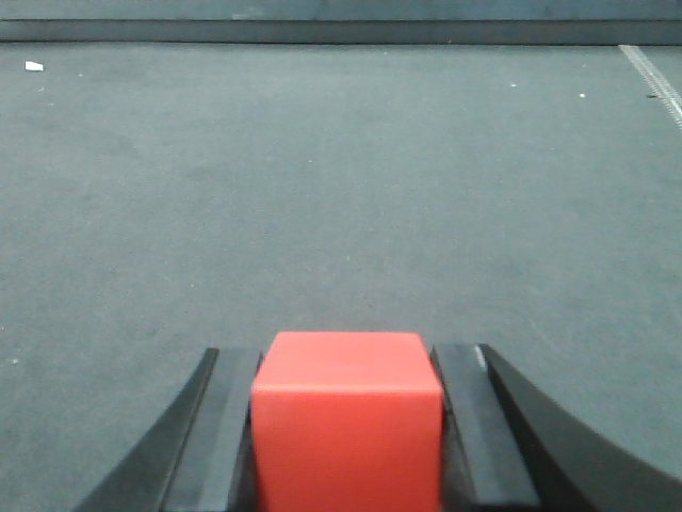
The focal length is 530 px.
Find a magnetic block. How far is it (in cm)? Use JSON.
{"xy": [346, 404], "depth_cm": 9.3}
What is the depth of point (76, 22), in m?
1.020
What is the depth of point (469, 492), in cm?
7.6
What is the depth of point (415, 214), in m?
0.531
